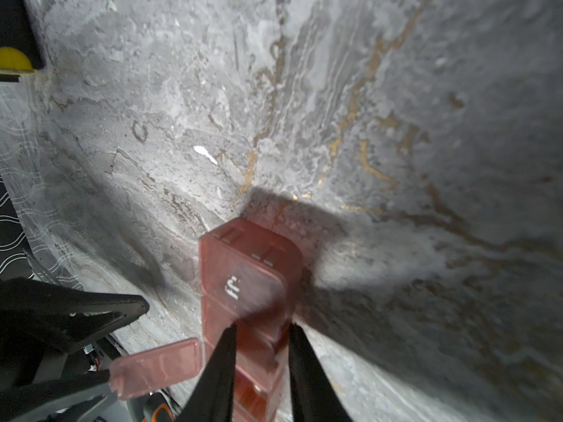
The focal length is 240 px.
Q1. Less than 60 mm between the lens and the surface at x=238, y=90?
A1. no

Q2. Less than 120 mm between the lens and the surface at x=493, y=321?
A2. yes

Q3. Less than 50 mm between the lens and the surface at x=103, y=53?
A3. no

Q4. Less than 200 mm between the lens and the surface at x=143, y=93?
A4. yes

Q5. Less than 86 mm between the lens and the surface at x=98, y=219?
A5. no

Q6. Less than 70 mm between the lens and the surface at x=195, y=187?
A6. no

